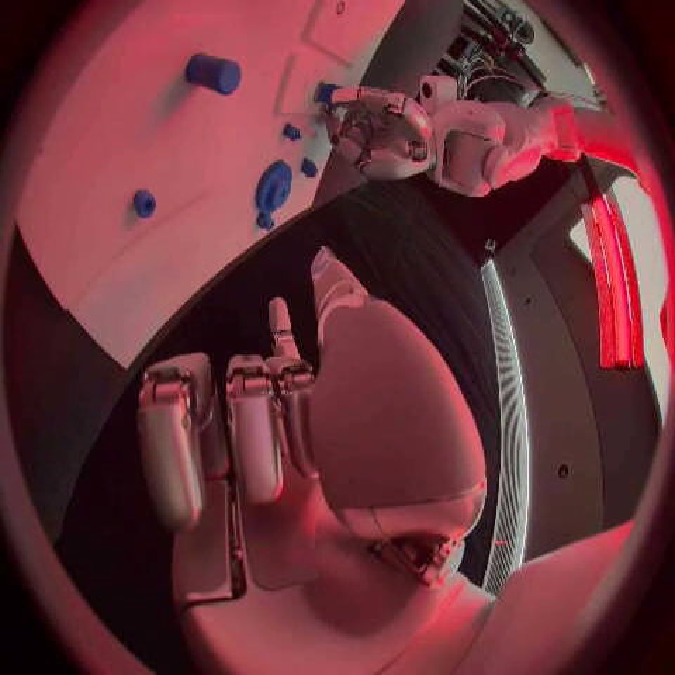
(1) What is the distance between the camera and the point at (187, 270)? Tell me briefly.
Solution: Roughly 6.6 inches.
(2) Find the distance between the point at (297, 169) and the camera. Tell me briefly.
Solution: It's about 9.3 inches away.
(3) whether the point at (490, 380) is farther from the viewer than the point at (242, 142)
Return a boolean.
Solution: true
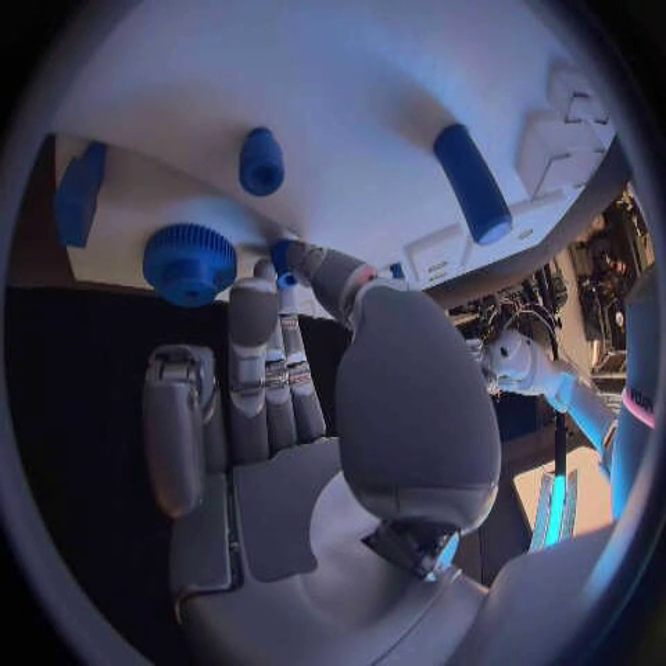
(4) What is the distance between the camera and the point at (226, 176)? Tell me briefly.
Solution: Roughly 2.1 inches.
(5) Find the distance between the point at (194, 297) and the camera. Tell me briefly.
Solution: It's about 4.1 inches away.
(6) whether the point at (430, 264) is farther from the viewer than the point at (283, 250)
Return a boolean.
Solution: true
